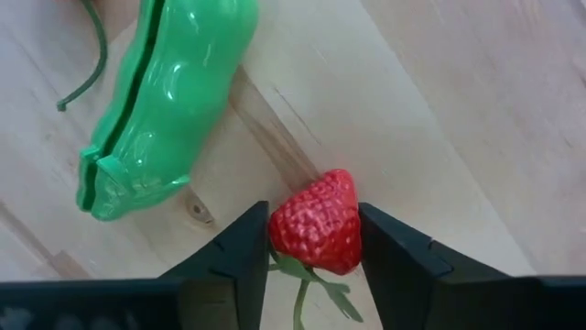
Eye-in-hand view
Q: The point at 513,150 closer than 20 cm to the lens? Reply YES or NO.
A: YES
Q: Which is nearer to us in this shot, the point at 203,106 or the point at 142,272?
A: The point at 203,106
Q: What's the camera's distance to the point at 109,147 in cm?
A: 9.0 cm
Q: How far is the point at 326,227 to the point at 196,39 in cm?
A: 6.7 cm
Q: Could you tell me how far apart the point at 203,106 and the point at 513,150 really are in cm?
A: 10.9 cm
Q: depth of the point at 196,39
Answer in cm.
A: 8.3 cm
